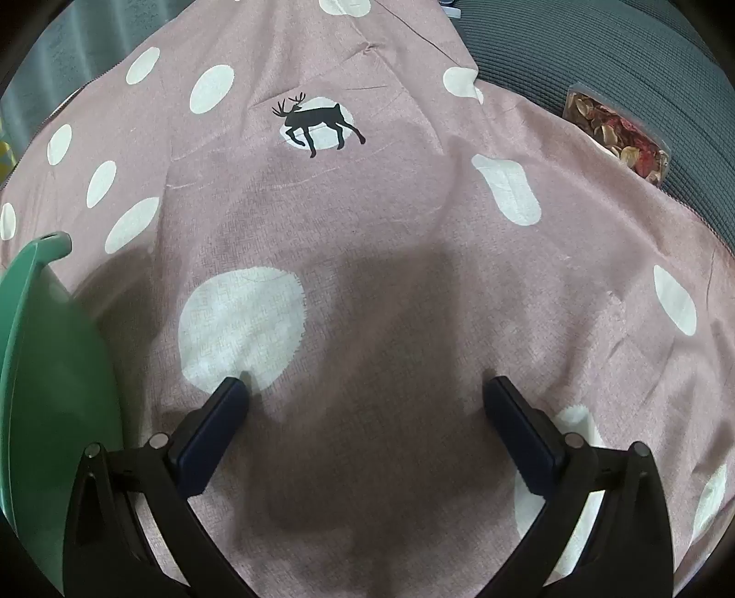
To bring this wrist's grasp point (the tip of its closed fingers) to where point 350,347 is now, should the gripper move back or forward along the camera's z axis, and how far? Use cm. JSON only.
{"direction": "back", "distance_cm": 1.9}

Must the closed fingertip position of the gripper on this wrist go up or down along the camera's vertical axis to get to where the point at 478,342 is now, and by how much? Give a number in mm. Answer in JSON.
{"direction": "up", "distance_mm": 19}

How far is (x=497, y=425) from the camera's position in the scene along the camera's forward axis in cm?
8.8

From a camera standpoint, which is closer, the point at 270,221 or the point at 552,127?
the point at 270,221

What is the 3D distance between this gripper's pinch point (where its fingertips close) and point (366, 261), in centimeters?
5.5

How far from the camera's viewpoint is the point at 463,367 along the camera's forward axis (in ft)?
0.347

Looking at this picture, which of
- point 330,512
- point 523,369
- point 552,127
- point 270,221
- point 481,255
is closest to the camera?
point 330,512

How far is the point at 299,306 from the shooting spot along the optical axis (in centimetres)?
11.9

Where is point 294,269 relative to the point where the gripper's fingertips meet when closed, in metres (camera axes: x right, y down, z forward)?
(-0.037, -0.051, 0.002)

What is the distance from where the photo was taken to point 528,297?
4.94 inches

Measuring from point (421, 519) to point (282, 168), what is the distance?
219 mm

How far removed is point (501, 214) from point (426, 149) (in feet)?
0.329

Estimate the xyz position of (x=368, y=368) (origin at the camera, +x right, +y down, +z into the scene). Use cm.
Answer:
(0.0, 2.5, 10.4)

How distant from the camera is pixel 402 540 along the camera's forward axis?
70 millimetres

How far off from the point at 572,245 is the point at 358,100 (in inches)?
8.52

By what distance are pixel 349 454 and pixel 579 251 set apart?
18.0 centimetres

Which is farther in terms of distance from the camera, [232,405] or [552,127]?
[552,127]

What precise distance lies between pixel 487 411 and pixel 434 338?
0.036 metres

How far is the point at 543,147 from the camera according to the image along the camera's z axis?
0.216m

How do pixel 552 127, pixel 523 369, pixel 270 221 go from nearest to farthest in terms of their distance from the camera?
pixel 523 369 → pixel 270 221 → pixel 552 127

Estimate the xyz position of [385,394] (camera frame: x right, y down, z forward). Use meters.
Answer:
(0.006, 0.035, 0.100)

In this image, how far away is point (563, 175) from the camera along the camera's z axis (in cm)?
20.4

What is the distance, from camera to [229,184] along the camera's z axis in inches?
7.08

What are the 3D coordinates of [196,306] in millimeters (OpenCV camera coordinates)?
(-85, 3, 120)

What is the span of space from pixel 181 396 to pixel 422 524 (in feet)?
0.359

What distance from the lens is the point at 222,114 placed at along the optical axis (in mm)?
212
